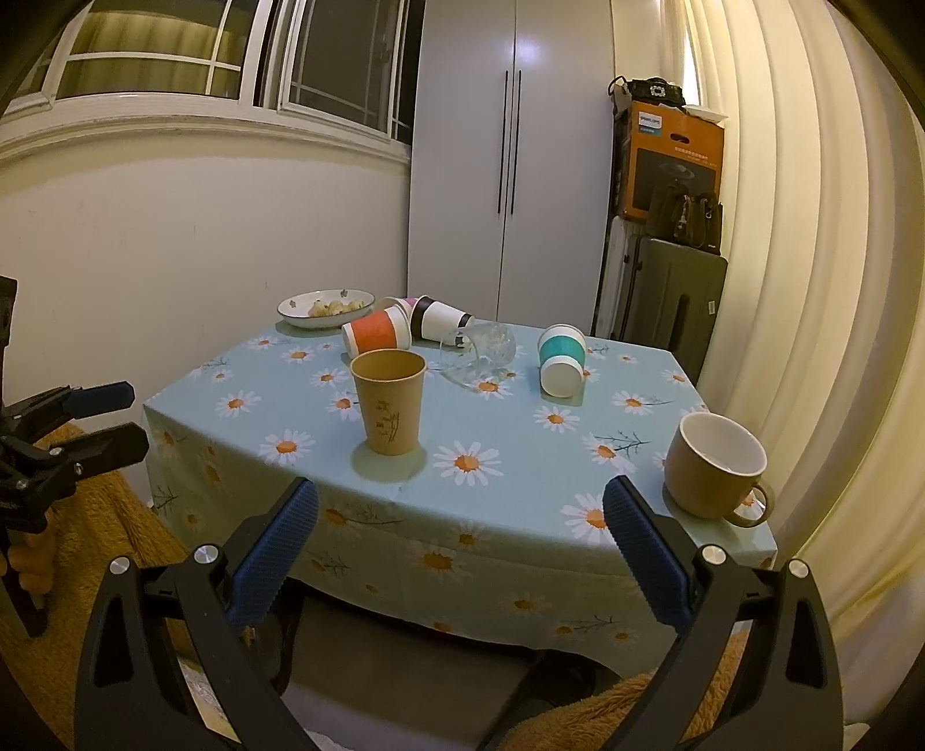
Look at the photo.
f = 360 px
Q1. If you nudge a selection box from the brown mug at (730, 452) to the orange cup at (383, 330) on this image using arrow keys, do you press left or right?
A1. left

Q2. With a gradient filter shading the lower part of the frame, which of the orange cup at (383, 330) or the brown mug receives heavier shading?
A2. the brown mug

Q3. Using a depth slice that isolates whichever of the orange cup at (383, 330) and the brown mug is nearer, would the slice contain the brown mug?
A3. yes

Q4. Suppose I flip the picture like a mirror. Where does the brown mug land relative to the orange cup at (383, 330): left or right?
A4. left

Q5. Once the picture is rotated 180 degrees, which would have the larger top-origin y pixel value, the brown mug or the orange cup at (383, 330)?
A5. the orange cup

